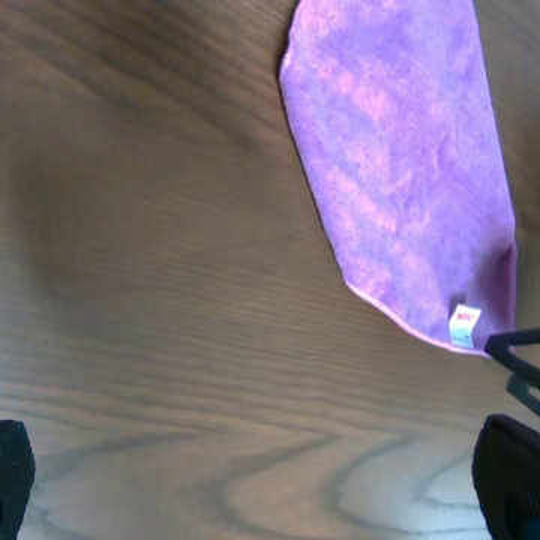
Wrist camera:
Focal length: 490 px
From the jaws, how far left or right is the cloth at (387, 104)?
4 in right.
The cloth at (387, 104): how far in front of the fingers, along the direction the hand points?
Roughly 12 in.
